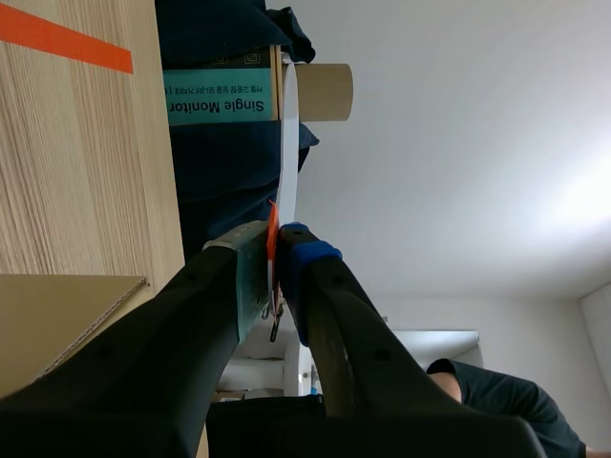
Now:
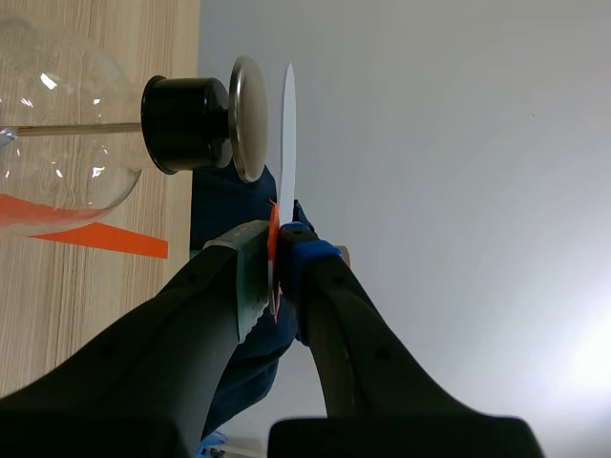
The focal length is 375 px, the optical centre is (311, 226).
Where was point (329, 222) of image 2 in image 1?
[330, 45]
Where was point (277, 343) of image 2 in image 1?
[273, 174]
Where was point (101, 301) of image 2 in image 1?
[51, 119]
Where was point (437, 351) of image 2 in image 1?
[436, 187]
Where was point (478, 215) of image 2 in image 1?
[503, 34]
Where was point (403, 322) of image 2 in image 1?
[404, 159]
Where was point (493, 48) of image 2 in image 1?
out of view
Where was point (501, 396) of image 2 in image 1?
[491, 229]
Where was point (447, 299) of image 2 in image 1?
[453, 134]
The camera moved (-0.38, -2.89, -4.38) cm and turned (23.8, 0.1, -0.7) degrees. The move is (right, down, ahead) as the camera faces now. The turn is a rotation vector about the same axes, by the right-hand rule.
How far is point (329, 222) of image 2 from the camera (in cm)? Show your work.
Match in image 1: (330, 45)
Lens distortion: small
With the camera's turn undone = (330, 45) rotated by (-23.8, -0.1, 0.7) degrees = (329, 213)
Parallax in y = 213 - 222 = -9 px, too small to triangulate
Estimated depth ≈ 109.5 cm
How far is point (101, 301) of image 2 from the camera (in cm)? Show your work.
Match in image 1: (51, 119)
Lens distortion: small
With the camera's turn undone = (51, 119) rotated by (-23.8, -0.1, 0.7) degrees = (58, 275)
Parallax in x = 58 - 101 = -43 px
Pixels from centre = 58 - 311 = -253 px
Depth = (focal length * move right - pixels from centre * move ahead) / parallax = (375 * (-0.38) - (-253) * (-4.38)) / (-43) = (-142.5 - 1108.14) / (-43) = -1250.64 / (-43) = 29.1 cm
